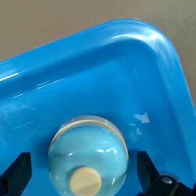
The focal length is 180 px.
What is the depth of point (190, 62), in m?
0.146
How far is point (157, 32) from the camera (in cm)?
11.0
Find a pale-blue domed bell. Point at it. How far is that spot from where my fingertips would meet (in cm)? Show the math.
Where the fingertips would meet: at (84, 154), depth ≈ 16.4 cm
Pale-blue domed bell: at (88, 160), depth ≈ 11.7 cm
Forward = object depth - fingertip depth = 11.7 - 16.4 = -4.7 cm
Right of the fingertips ≈ 0.6 cm
Down from the fingertips ≈ -1.3 cm
Straight-line distance = sqrt(forward^2 + right^2 + down^2) = sqrt((-4.7)^2 + 0.6^2 + (-1.3)^2) = 4.9 cm
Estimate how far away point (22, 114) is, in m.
0.150
